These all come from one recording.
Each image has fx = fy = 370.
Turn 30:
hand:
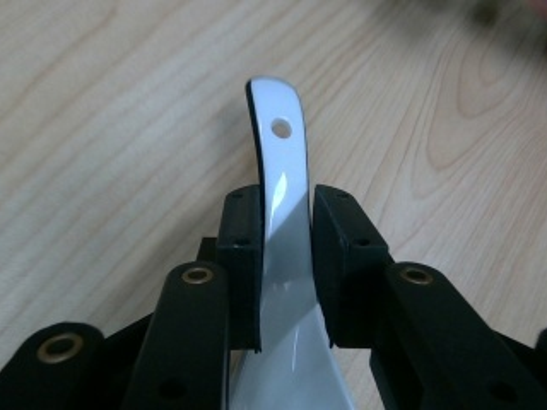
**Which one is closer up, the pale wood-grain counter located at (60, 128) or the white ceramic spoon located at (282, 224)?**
It's the white ceramic spoon.

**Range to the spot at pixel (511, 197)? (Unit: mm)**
About 146 mm.

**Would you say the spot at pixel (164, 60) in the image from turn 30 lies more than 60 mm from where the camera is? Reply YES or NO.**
YES

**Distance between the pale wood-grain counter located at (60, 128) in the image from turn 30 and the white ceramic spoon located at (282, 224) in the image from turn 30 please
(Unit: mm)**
My estimate is 80 mm.

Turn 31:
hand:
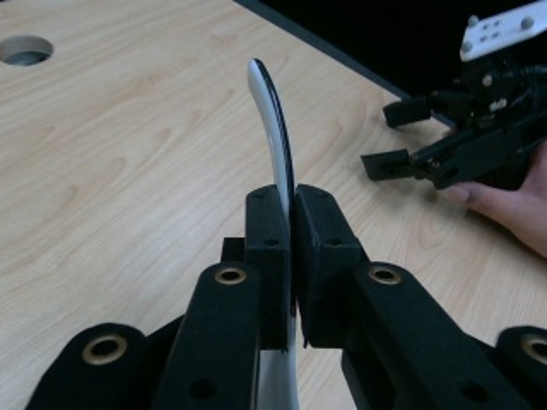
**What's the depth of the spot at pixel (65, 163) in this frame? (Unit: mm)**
It's 271 mm away.

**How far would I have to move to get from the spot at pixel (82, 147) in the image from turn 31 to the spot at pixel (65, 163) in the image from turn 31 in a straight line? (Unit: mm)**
About 19 mm, straight-line.

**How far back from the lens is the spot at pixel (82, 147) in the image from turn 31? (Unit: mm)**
It's 283 mm away.

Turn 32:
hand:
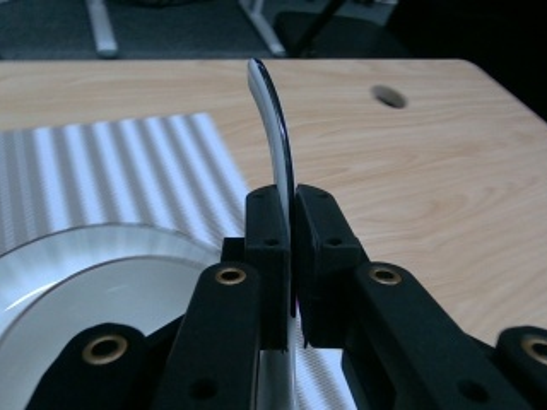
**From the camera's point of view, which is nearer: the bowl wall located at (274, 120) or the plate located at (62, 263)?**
That's the bowl wall.

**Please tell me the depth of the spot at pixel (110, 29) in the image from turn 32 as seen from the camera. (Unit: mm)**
About 1432 mm.

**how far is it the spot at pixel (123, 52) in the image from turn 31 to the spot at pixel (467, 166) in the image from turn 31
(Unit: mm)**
My estimate is 327 mm.

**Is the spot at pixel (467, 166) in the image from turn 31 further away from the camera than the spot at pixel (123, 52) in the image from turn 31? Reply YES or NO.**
NO

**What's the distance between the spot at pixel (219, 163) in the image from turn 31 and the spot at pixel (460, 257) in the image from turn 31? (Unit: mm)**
Straight line: 207 mm.

